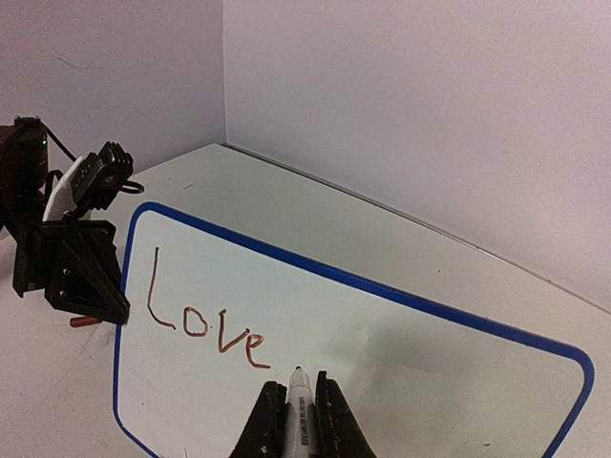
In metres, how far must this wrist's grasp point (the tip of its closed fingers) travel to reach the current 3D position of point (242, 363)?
0.093

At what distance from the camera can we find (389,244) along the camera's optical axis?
0.515m

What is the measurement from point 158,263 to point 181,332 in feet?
0.154

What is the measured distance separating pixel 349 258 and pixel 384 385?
13.47 inches

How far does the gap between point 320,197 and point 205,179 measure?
24.9 cm

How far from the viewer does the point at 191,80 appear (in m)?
0.728

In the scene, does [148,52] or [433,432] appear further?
[148,52]

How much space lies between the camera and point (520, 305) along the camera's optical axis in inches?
15.85

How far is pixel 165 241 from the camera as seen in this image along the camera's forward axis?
0.199 metres

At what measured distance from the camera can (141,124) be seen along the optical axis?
67.6 cm

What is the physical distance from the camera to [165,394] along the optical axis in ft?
0.662

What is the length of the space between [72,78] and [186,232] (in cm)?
56.9

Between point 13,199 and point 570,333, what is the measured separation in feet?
2.285

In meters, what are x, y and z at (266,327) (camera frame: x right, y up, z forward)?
(-0.017, -0.052, 0.171)

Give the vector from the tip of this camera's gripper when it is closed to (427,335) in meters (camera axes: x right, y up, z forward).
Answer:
(0.057, 0.003, 0.045)

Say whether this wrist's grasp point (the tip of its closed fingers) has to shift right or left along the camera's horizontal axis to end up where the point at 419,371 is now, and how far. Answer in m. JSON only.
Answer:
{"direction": "right", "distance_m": 0.055}

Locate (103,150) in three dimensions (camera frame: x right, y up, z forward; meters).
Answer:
(-0.143, 0.059, 0.209)

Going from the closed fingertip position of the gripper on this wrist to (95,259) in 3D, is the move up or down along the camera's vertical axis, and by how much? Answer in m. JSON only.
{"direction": "up", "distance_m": 0.029}

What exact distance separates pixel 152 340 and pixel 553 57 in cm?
59.0

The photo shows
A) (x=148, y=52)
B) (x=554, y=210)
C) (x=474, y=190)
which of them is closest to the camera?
(x=554, y=210)

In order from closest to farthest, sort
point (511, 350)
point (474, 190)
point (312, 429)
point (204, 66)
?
point (312, 429) → point (511, 350) → point (474, 190) → point (204, 66)

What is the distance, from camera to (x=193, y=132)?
2.641ft

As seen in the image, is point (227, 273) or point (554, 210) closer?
point (227, 273)

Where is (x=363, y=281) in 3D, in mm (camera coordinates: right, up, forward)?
(30, -24, 151)

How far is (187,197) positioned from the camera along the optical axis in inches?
24.08

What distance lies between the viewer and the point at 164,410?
0.203 metres
